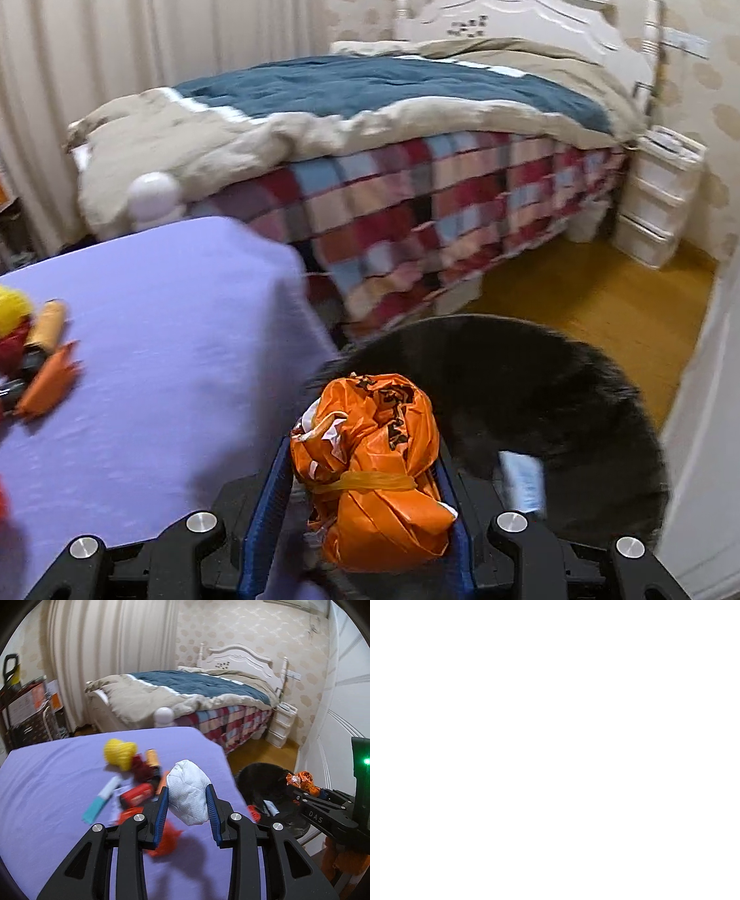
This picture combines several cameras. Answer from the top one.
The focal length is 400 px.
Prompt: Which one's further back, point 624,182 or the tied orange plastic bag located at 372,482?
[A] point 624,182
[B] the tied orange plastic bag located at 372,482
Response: A

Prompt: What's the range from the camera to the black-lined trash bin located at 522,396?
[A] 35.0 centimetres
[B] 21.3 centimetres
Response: A

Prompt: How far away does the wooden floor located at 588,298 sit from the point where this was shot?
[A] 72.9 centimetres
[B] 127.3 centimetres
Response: B

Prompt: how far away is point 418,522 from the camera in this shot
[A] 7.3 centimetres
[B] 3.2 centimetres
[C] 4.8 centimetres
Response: A

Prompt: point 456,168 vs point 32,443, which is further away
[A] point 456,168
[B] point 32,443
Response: A

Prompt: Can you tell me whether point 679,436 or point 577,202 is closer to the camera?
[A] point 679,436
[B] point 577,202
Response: A

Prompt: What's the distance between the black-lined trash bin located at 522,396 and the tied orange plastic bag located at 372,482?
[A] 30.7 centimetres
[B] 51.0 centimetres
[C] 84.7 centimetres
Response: A

